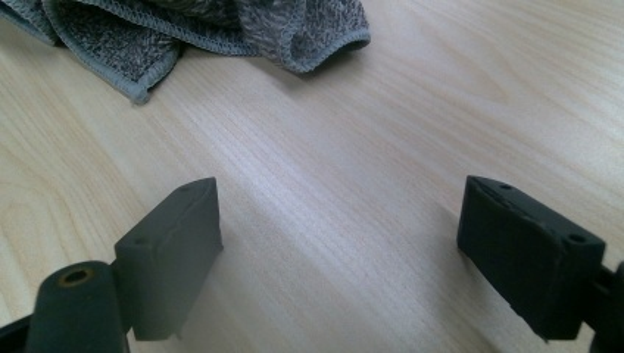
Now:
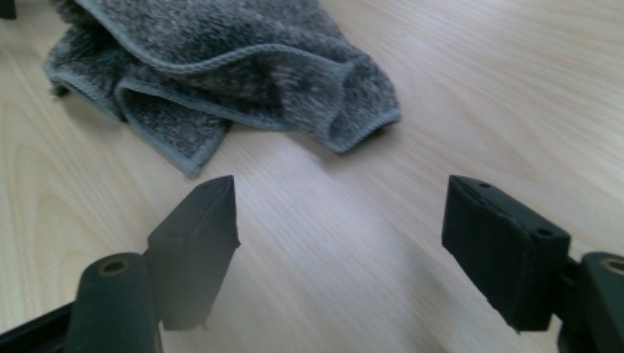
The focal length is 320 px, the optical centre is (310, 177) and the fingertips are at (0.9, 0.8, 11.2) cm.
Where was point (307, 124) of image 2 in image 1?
[268, 44]
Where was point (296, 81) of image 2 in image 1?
out of view
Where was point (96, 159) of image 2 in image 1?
[27, 87]
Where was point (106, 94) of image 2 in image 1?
[32, 6]
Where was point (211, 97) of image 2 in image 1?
[159, 13]
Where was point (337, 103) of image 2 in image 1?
[300, 14]
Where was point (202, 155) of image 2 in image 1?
[151, 78]
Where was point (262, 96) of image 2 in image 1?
[218, 14]
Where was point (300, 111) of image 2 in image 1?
[261, 29]
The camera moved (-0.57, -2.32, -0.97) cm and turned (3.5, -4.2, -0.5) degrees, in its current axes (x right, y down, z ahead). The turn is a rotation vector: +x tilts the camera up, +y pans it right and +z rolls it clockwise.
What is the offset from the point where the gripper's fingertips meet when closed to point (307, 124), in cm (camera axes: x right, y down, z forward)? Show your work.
Match in image 1: (268, 44)
Lens distortion: small
Corrected for the turn = (268, 44) rotated by (-3.5, 4.2, 0.5) degrees = (293, 67)
Parallax in y = 67 − 124 = -57 px
Pixels from centre = 67 − 177 = -110 px
Depth = (focal length × move down − pixels from centre × move ahead) / parallax = (320 × (-2.32) − (-110) × (-0.97)) / (-57) = (-742.4 − 106.7) / (-57) = -849.1 / (-57) = 14.9 cm
Right of the camera = (x − centre x) × depth / focal length = (307 − 310) × 14.9 / 320 = -0.1 cm
Down from the camera = (y − centre y) × depth / focal length = (124 − 177) × 14.9 / 320 = -2.5 cm
Offset = (right, down, depth) − fingertips = (-0.1, -2.5, 14.9) − (0.9, 0.8, 11.2) = (-1.0, -3.3, 3.7) cm
Between the fingers? no
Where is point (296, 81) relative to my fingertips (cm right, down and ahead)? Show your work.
Match in image 1: out of view, so can't triangulate
Estimated depth ≈ 14.4 cm
Right of the camera = (x − centre x) × depth / focal length = (296 − 310) × 14.4 / 320 = -0.6 cm
Down from the camera = (y − centre y) × depth / focal length = (81 − 177) × 14.4 / 320 = -4.3 cm
Offset = (right, down, depth) − fingertips = (-0.6, -4.3, 14.4) − (0.9, 0.8, 11.2) = (-1.5, -5.1, 3.2) cm
Between the fingers? no
